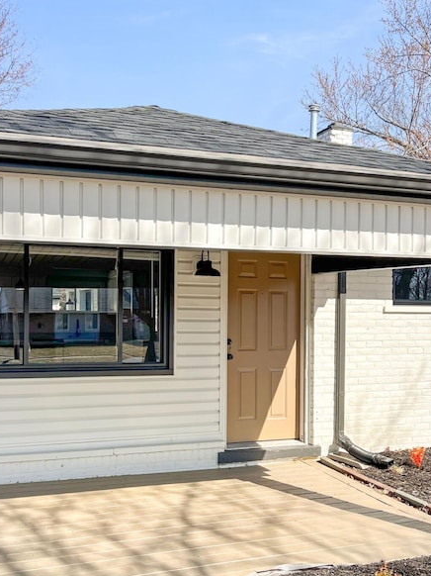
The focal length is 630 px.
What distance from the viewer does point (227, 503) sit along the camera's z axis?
5172mm

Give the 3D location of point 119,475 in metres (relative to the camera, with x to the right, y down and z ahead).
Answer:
(-0.93, 1.82, 5.96)

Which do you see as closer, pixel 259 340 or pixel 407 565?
pixel 407 565

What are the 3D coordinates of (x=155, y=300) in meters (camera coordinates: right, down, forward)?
(-0.60, 0.13, 6.26)

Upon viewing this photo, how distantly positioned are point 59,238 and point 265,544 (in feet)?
8.05

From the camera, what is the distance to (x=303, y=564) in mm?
3749

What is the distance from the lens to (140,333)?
6.21 m

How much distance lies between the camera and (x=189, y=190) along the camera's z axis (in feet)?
12.3

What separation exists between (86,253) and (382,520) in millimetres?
3472

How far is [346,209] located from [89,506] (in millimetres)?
3068

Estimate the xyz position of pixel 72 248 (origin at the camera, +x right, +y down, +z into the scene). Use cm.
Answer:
(-133, -36, 586)

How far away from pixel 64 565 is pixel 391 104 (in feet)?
56.2

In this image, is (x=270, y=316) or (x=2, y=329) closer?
(x=2, y=329)

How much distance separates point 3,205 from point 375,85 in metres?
16.9

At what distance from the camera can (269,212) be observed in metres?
3.97

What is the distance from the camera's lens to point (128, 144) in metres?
3.54

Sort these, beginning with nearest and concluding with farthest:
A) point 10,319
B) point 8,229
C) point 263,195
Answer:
point 8,229 < point 263,195 < point 10,319

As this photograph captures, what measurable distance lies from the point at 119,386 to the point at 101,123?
2.65 meters

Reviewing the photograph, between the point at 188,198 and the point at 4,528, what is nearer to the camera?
the point at 188,198

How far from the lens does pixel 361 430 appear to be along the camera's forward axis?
22.9 feet

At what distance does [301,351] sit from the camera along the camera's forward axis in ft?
22.9

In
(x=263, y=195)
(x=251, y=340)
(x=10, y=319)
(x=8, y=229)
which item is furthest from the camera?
(x=251, y=340)

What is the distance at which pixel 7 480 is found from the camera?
5.56 metres
